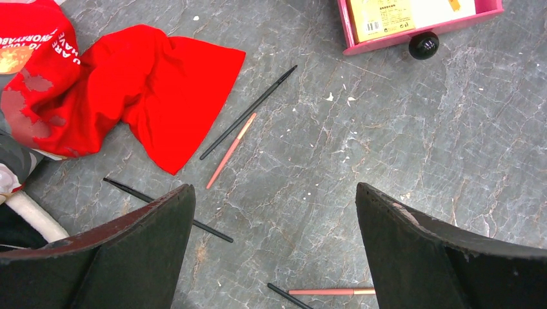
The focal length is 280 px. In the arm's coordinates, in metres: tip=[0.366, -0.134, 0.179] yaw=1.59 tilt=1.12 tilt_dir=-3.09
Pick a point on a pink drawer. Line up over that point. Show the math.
Pink drawer: at (481, 17)
Where the gripper would land: (285, 207)
Gap right in the picture ≈ 0.221 m
Gap up in the picture ≈ 0.203 m
Picture right, in the arm's axes = (cos(yaw), sin(yaw)) = (cos(1.59), sin(1.59)) = (-0.019, 1.000)
Picture up, in the arm's axes = (-sin(yaw), cos(yaw)) = (-1.000, -0.019)
Move = gap right × picture right + gap up × picture up = 0.221 × (-0.019, 1.000) + 0.203 × (-1.000, -0.019) = (-0.207, 0.217) m
Target = tip + move = (0.366, -0.134) + (-0.207, 0.217) = (0.159, 0.083) m
Distance to move = √((-0.207)² + 0.217²) = 0.300 m
Lined up to begin with (within 0.02 m)? 0.300 ≥ 0.02, so no
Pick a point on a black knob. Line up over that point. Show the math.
Black knob: at (424, 42)
Where the gripper would land: (285, 207)
Gap right in the picture ≈ 0.153 m
Gap up in the picture ≈ 0.172 m
Picture right, in the arm's axes = (cos(yaw), sin(yaw)) = (cos(1.59), sin(1.59)) = (-0.019, 1.000)
Picture up, in the arm's axes = (-sin(yaw), cos(yaw)) = (-1.000, -0.019)
Move = gap right × picture right + gap up × picture up = 0.153 × (-0.019, 1.000) + 0.172 × (-1.000, -0.019) = (-0.175, 0.150) m
Target = tip + move = (0.366, -0.134) + (-0.175, 0.150) = (0.191, 0.016) m
Distance to move = √((-0.175)² + 0.150²) = 0.230 m
Lined up to begin with (within 0.02 m)? 0.230 ≥ 0.02, so no
